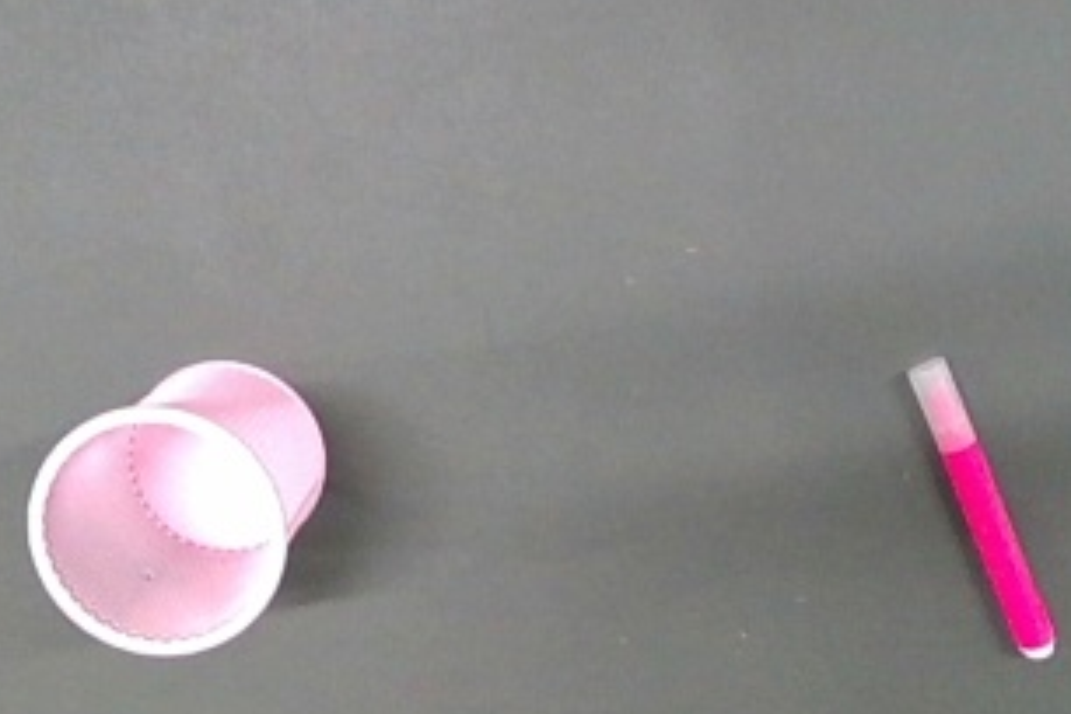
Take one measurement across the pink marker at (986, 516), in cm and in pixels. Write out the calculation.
Actual size ≈ 13.0 cm
Edge pixels: (924, 362), (1043, 657)
Size in the image = sqrt((1043 - 924)^2 + (657 - 362)^2) = 318 px
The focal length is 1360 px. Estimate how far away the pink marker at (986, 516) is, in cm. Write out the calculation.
Depth = focal length * actual size / size in the image = 1360 * 13.0 / 318 = 55.6 cm
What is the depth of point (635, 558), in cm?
55.7
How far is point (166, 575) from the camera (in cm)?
51.3
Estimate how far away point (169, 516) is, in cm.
53.4
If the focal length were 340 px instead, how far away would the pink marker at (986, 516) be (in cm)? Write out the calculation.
Depth = focal length * actual size / size in the image = 340 * 13.0 / 318 = 13.9 cm
